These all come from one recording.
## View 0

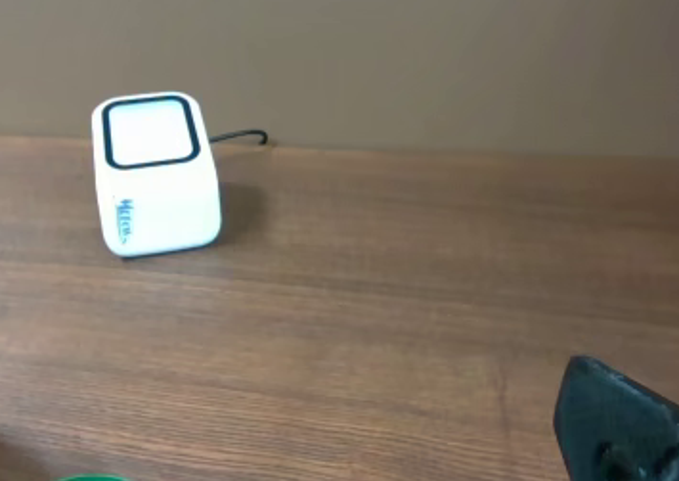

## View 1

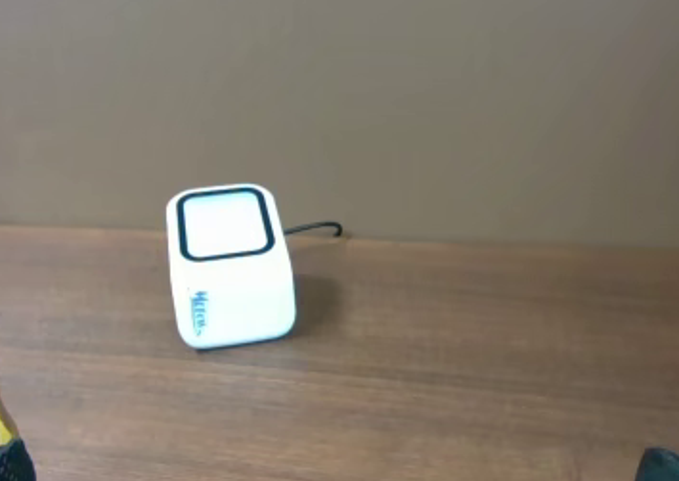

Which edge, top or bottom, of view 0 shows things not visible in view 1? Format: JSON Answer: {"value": "bottom"}
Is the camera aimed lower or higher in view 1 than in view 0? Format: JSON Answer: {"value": "higher"}
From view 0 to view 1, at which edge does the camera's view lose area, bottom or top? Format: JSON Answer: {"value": "bottom"}
